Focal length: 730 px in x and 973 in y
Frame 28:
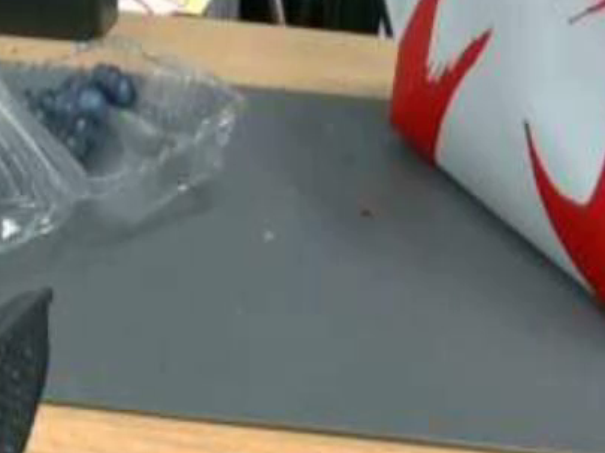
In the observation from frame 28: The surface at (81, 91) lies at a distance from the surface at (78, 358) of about 23 cm.
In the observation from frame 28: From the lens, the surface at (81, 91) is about 50 cm away.
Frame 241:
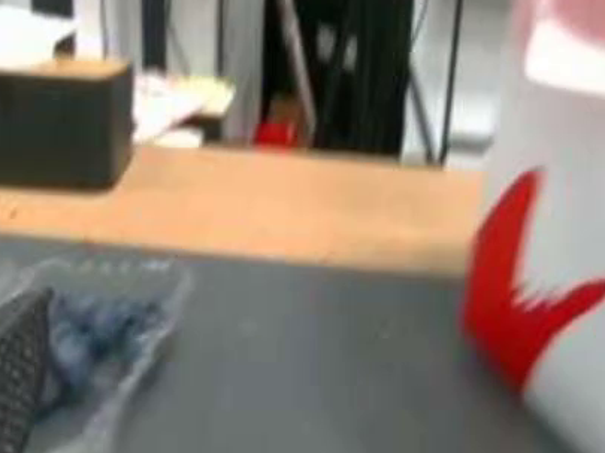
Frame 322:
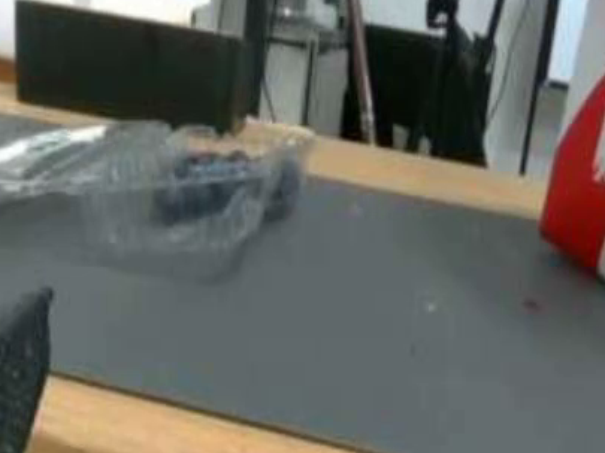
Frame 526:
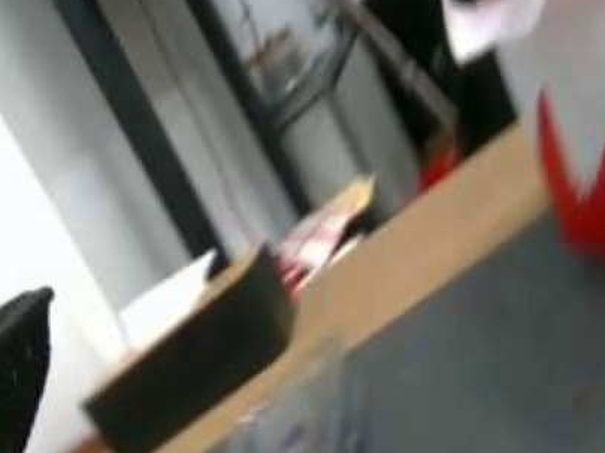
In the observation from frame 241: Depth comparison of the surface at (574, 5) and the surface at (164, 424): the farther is the surface at (164, 424).
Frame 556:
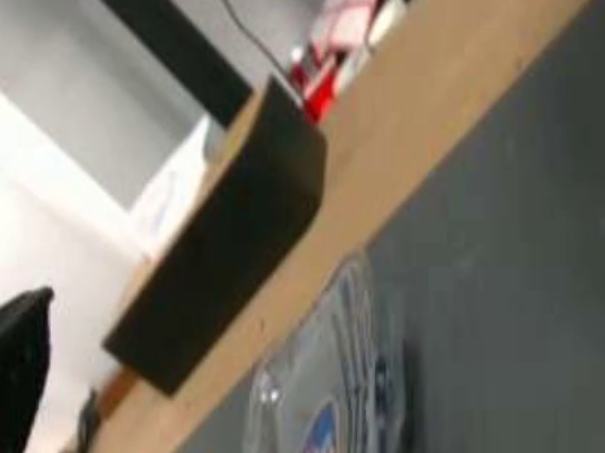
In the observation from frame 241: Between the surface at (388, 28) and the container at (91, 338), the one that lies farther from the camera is the surface at (388, 28).
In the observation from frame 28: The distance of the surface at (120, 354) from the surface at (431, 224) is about 21 cm.
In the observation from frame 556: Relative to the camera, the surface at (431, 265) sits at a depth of 40 cm.
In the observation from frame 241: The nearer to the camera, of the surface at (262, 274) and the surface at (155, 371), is the surface at (155, 371).
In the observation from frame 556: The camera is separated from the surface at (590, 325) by 28 cm.
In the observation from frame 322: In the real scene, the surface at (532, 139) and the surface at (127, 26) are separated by 233 cm, point to point.
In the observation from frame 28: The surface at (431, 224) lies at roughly 44 cm from the camera.
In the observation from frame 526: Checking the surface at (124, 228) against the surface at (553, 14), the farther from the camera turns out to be the surface at (124, 228).
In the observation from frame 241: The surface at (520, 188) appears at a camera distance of 39 cm.
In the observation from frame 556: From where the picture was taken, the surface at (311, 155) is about 63 cm away.
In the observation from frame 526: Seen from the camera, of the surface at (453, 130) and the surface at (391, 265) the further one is the surface at (453, 130).
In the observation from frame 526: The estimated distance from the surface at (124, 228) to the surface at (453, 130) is 177 cm.
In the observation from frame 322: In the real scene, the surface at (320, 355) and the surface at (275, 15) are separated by 170 cm, point to point.
